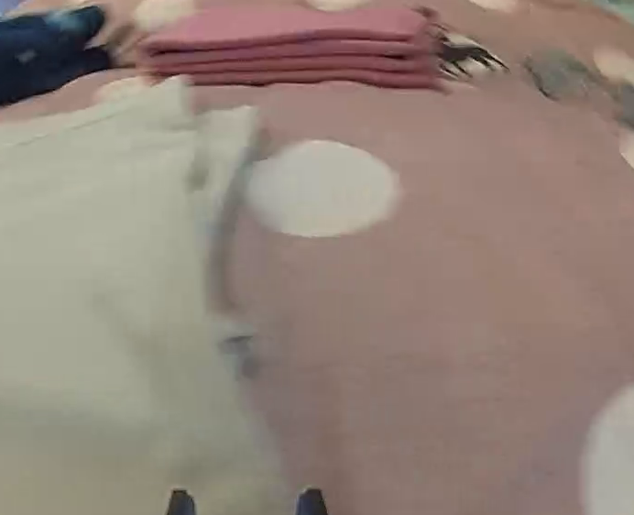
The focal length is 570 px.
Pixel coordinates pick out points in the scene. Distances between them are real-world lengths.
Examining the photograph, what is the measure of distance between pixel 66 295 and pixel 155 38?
0.220m

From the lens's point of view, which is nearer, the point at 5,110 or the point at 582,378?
the point at 582,378

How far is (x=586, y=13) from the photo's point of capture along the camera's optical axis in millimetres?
616

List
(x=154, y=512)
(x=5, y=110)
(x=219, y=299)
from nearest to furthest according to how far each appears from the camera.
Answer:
(x=154, y=512)
(x=219, y=299)
(x=5, y=110)

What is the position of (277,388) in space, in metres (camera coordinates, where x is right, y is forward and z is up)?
(-0.012, 0.170, -0.041)

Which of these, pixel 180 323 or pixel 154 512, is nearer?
pixel 154 512

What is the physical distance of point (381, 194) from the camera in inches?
9.70

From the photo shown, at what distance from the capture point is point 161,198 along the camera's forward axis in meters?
0.237

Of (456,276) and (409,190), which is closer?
(456,276)

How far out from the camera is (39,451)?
0.152 m

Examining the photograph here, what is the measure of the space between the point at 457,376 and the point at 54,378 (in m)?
0.133

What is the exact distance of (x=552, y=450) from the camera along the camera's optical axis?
0.501 ft

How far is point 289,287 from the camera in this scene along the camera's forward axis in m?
0.202

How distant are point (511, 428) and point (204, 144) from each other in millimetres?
192

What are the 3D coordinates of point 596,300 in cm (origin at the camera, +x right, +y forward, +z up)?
(10.6, 19.3, -1.2)

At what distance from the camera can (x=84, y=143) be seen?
0.967 ft

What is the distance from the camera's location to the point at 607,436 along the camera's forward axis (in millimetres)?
154

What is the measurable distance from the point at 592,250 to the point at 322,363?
12.6 cm

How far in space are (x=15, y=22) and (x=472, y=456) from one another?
518 millimetres

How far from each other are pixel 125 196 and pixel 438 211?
13.6 cm

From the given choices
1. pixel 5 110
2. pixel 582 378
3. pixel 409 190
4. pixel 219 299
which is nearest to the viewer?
pixel 582 378

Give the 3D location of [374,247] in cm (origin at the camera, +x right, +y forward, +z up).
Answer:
(2.2, 21.8, 0.4)

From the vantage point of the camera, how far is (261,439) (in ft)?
0.510
